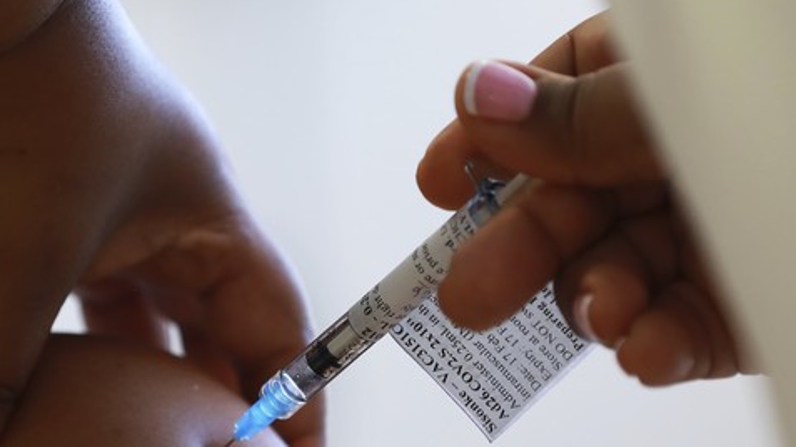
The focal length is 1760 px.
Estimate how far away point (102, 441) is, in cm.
42.3
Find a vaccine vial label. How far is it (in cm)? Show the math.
Position in the image: (493, 357)
Edges: (399, 346), (578, 359)
Size in pixels = √((578 - 399)² + (359 - 346)²) = 179 px
Physical size ≈ 4.0 cm
Depth = focal length · physical size / size in pixels = 1760 · 4.0 / 179 = 39.3 cm
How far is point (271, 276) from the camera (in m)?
0.51
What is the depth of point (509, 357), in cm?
39.3
